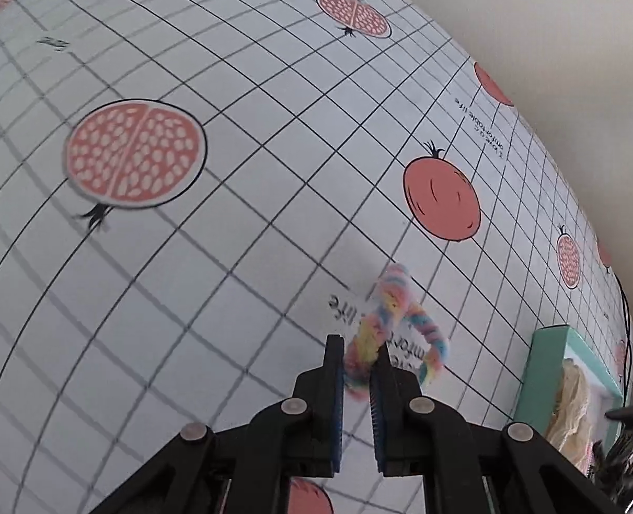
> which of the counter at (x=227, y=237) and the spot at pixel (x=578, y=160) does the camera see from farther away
The spot at pixel (x=578, y=160) is more distant.
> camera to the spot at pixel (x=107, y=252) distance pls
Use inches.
Around 4.3in.
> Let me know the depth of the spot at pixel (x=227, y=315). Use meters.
Depth: 0.125m.
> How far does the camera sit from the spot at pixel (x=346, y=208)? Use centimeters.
The spot at pixel (x=346, y=208) sits about 16.0cm away.
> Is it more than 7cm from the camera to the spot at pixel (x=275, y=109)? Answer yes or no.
yes
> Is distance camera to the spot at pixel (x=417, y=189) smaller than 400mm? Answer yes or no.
yes
